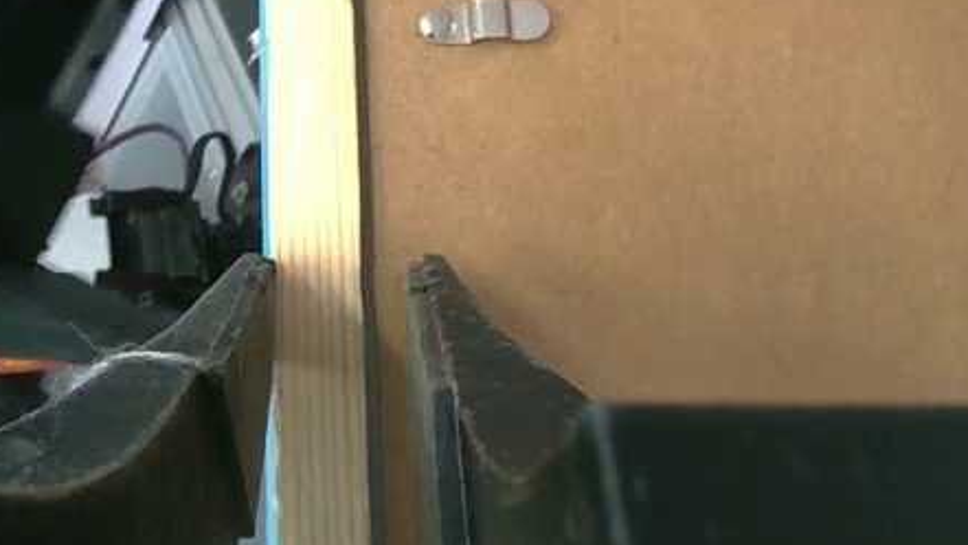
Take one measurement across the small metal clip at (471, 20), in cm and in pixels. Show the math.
True size ≈ 2.4 cm
Edge pixels: (419, 24), (549, 15)
Apparent size = √((549 − 419)² + (24 − 15)²) = 130 px
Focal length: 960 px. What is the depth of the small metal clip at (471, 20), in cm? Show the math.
Depth = focal length × true size / apparent size = 960 × 2.4 / 130 = 17.7 cm
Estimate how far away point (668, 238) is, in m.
0.167
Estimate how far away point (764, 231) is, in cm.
17.2
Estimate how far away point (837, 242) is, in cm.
17.4
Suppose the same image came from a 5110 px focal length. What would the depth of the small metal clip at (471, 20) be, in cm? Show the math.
Depth = focal length × true size / apparent size = 5110 × 2.4 / 130 = 94.3 cm
